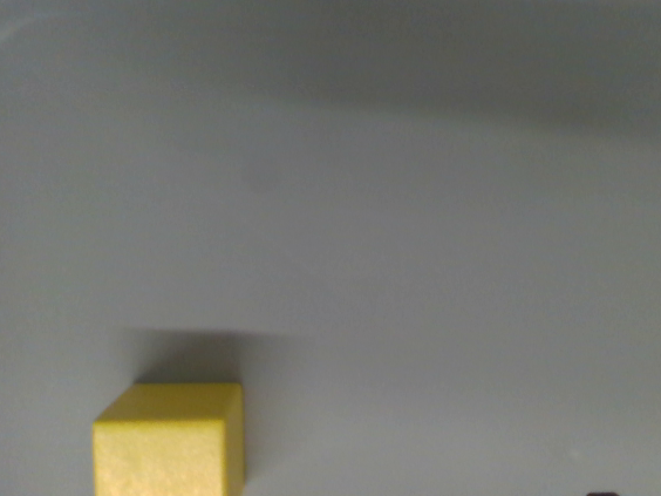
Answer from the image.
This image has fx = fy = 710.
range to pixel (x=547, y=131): 10.7 inches
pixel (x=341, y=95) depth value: 10.7 inches
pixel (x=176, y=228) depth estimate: 10.9 inches
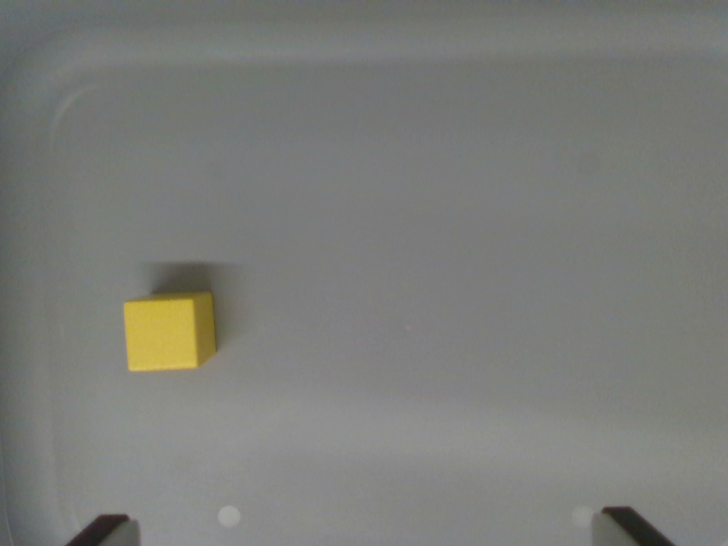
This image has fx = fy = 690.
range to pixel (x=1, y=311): 18.5 inches
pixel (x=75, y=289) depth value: 18.7 inches
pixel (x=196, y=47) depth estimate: 18.1 inches
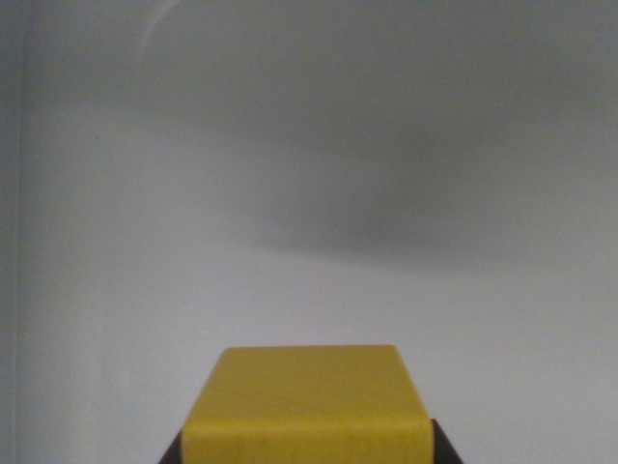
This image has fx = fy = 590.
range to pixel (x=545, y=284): 9.6 inches
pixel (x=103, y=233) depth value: 9.2 inches
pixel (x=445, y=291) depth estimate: 9.5 inches
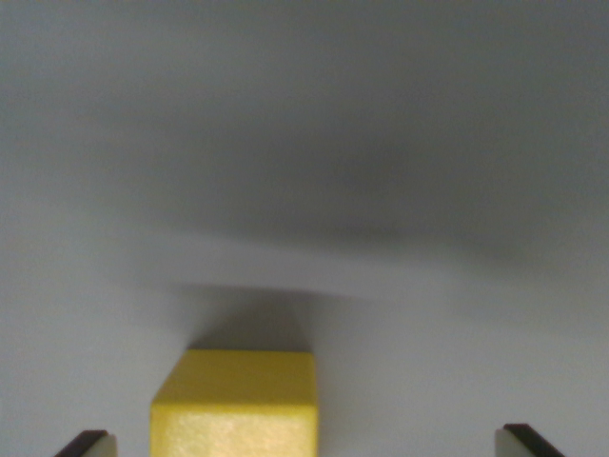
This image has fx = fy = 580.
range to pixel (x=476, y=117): 7.4 inches
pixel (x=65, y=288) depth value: 7.5 inches
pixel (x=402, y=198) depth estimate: 7.5 inches
